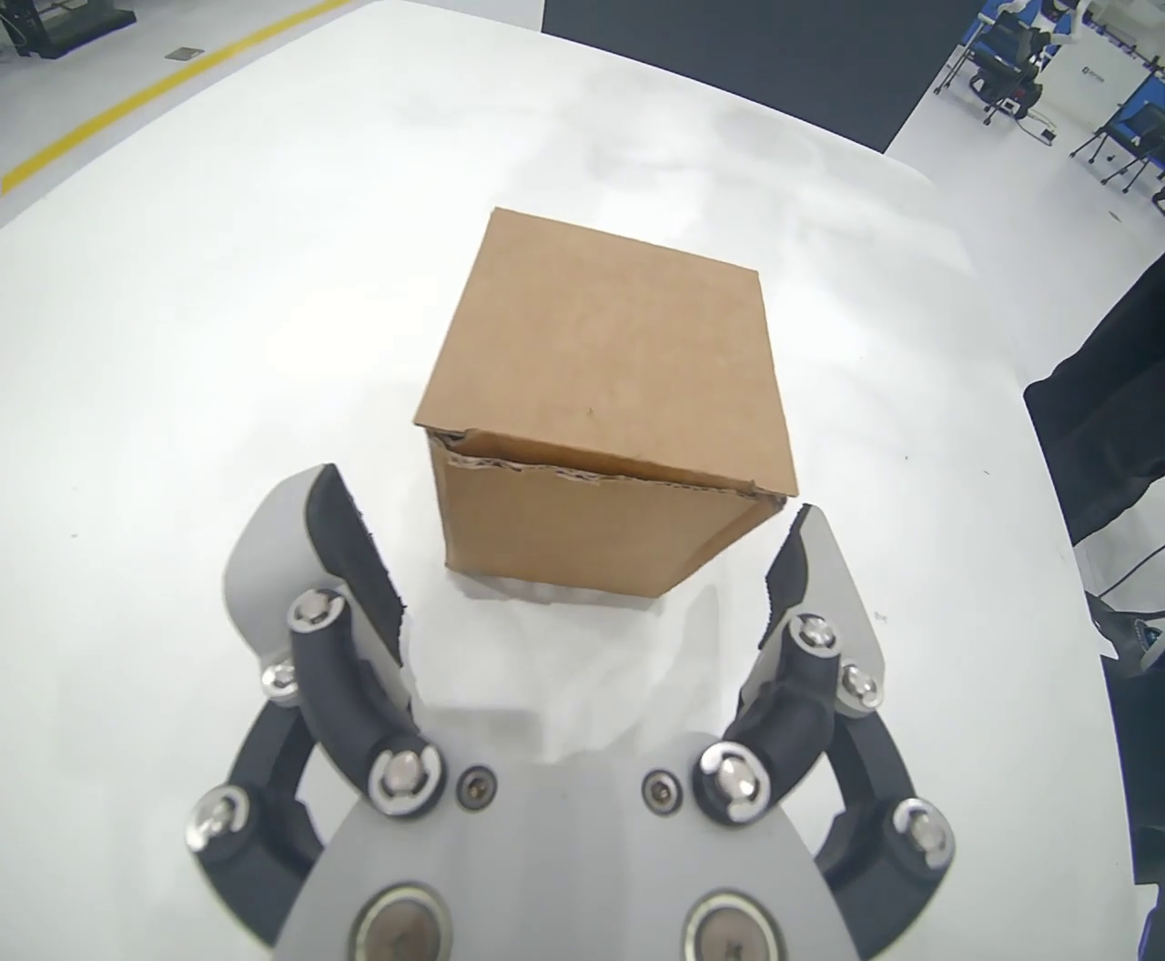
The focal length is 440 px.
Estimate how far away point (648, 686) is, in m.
0.147
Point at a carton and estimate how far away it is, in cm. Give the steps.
Location: (605, 409)
Edge pixels: (430, 377), (792, 464)
Span in pixels = √((792 − 430)² + (464 − 377)²) = 372 px
Actual span ≈ 8.1 cm
Depth = focal length × actual span ÷ span in pixels = 440 × 8.1 ÷ 372 = 9.6 cm
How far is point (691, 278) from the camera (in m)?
0.122
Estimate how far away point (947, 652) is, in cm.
17.1
